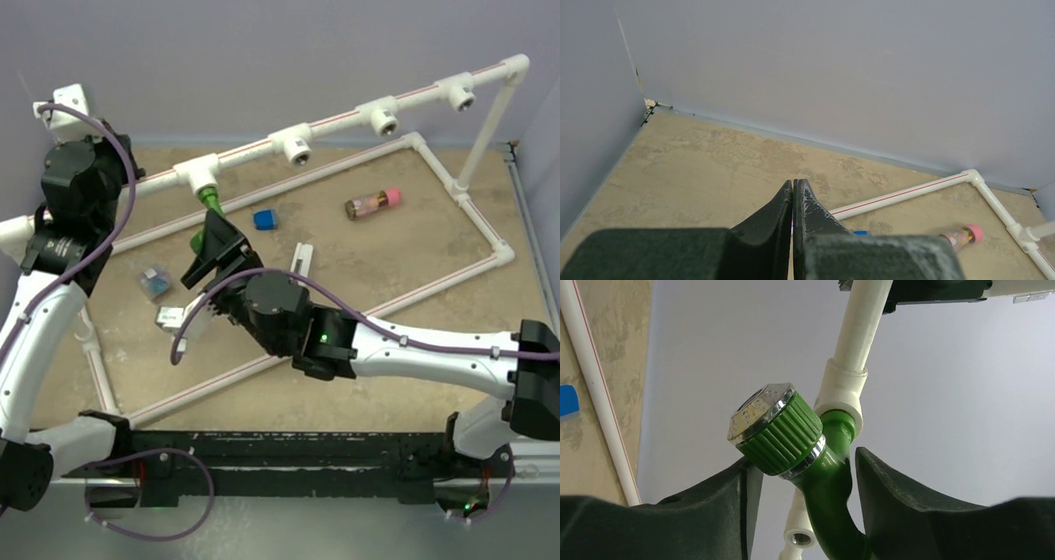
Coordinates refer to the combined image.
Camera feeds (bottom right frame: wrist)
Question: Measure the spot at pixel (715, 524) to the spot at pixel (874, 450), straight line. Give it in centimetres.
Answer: About 60.6 centimetres

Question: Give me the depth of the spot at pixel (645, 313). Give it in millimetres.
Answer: About 544 millimetres

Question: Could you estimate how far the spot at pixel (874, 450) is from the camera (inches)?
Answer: About 25.6 inches

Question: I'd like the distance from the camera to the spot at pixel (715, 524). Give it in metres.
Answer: About 0.073 metres

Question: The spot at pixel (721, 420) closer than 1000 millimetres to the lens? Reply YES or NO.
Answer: YES

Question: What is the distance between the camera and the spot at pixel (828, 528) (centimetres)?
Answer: About 11.1 centimetres

